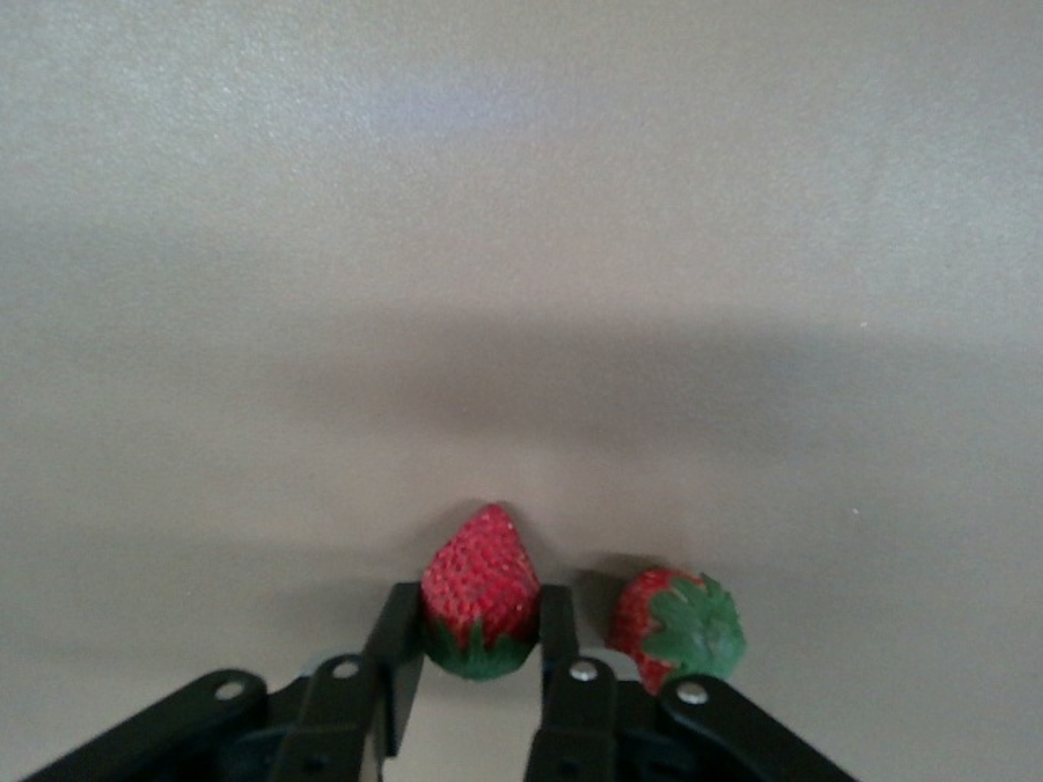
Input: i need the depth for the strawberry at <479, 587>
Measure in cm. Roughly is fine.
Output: 14 cm.
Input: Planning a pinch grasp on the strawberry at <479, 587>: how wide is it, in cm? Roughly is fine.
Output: 3 cm.
